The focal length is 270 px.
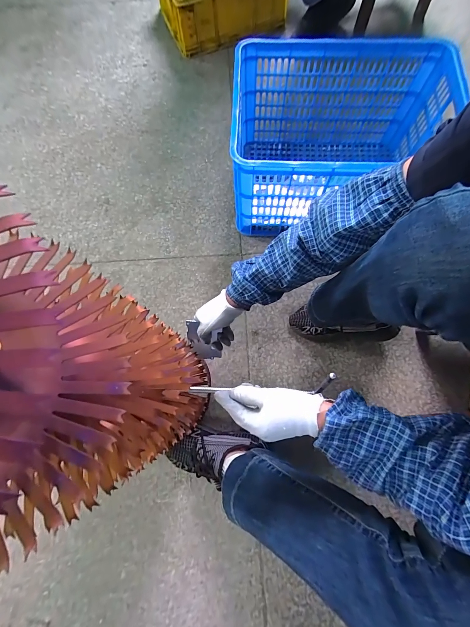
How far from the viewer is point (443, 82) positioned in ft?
1.96

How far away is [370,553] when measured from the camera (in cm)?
27.9

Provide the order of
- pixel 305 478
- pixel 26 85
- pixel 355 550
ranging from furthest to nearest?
pixel 26 85 > pixel 305 478 > pixel 355 550

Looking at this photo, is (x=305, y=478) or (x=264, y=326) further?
(x=264, y=326)

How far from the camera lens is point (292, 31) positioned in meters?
1.02

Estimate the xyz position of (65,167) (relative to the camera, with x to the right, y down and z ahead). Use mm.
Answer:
(-524, -452, 852)

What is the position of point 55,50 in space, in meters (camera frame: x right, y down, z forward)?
(-0.632, -0.928, 0.969)

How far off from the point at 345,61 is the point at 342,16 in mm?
621

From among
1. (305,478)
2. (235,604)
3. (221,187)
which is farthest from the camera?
(221,187)

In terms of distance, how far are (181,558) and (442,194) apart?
74.3 centimetres

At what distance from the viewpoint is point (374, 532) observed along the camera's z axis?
0.29 metres

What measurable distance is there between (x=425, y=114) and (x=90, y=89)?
1049mm

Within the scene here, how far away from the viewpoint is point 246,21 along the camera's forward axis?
0.97m

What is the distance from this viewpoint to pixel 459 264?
0.637ft

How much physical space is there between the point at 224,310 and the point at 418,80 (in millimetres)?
751

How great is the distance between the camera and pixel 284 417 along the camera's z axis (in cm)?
33.9

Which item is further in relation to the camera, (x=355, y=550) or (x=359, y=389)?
(x=359, y=389)

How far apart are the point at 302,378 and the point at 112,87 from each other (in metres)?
1.13

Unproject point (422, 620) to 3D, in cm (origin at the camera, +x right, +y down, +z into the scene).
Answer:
(15.4, 25.2, 22.2)

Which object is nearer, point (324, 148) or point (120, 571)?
point (120, 571)

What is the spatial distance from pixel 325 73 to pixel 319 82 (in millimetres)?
22

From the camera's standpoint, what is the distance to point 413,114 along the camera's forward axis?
709mm

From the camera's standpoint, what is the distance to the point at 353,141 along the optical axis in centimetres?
81.2
